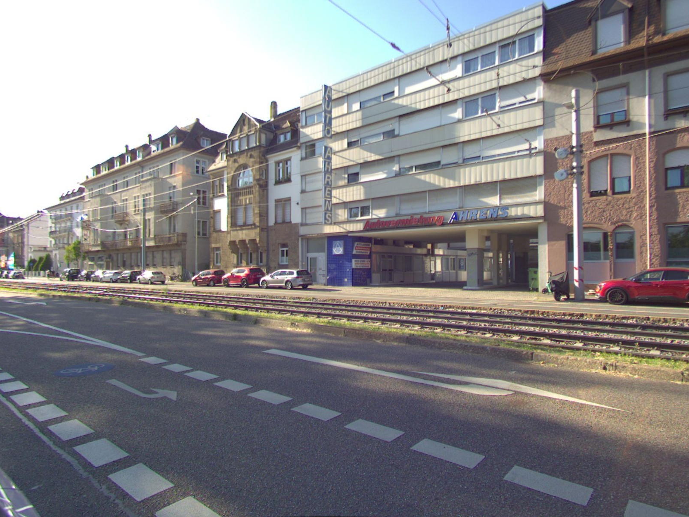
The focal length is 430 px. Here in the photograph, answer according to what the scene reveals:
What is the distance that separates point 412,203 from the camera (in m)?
30.0

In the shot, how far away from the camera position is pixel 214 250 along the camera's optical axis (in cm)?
4591

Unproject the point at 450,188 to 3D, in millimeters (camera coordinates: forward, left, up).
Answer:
(28232, -6894, 4398)

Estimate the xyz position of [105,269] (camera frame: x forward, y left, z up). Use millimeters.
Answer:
(63915, 36300, -1600)

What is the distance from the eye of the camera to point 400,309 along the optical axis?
51.6 ft

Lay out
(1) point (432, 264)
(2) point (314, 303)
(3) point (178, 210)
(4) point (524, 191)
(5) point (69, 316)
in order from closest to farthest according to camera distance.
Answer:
(5) point (69, 316) < (2) point (314, 303) < (4) point (524, 191) < (1) point (432, 264) < (3) point (178, 210)

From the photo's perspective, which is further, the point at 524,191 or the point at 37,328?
the point at 524,191

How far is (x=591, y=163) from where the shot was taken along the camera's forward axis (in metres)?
23.2

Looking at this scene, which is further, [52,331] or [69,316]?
[69,316]

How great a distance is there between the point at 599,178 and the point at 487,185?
588 centimetres

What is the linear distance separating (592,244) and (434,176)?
38.3 ft

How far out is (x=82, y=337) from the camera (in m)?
8.60

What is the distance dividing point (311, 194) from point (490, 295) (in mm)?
17587

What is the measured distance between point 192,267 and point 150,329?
43840 millimetres

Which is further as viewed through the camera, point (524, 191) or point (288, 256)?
point (288, 256)

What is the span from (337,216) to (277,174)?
8.70 m

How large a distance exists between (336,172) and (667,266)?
22.7m

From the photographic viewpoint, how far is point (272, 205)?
129 feet

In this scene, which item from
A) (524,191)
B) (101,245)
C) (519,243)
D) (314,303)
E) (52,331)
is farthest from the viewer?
(101,245)

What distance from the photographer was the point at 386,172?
103 ft

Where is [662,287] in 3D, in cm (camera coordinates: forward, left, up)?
(1729, -1244, -110)

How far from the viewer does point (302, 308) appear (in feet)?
55.3

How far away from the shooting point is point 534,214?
24649mm
